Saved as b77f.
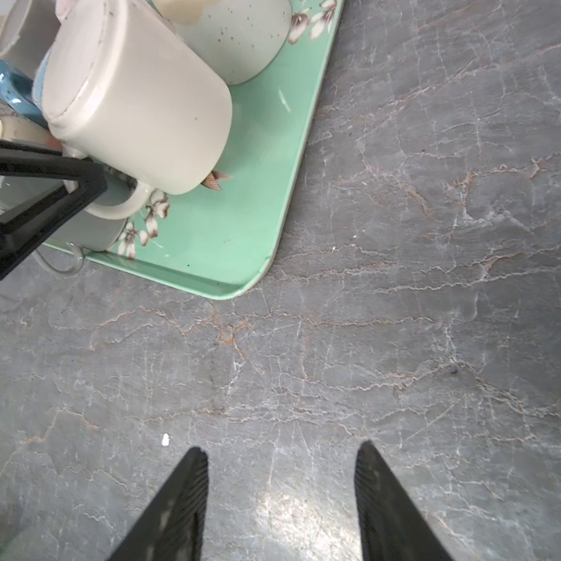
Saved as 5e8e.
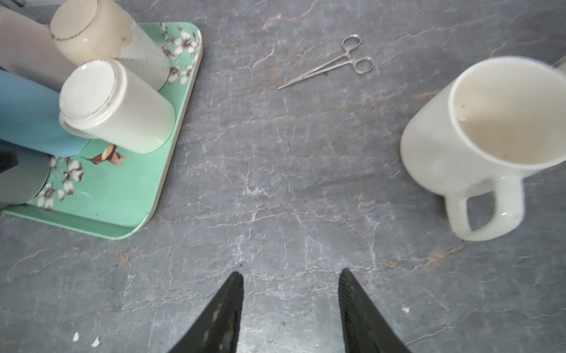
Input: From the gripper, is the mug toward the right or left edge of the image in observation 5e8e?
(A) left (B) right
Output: (A)
